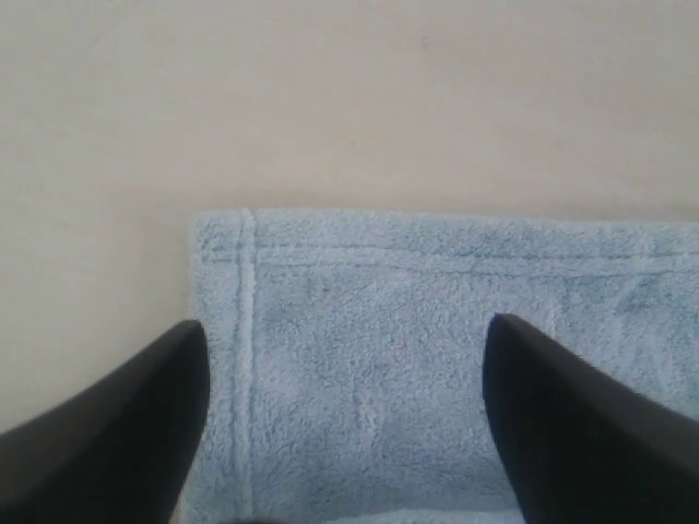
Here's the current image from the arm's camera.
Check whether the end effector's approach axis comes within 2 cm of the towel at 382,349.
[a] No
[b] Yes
a
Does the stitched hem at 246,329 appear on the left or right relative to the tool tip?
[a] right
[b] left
b
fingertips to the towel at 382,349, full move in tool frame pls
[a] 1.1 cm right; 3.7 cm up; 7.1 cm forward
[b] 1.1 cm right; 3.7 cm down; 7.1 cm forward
b
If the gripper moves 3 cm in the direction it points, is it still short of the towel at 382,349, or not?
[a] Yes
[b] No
a
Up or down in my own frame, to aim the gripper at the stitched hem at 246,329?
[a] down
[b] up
a
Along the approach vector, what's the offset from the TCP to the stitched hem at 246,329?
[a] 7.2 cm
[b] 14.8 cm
a
